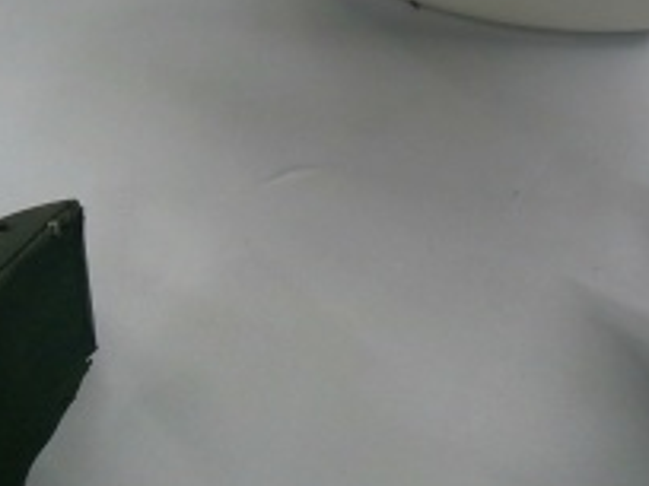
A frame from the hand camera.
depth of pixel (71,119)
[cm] 13
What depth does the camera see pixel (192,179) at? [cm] 12
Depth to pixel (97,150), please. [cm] 13
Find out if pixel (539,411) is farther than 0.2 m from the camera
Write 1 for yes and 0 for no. 0
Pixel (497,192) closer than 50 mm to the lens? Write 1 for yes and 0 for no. 0
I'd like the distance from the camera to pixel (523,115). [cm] 13
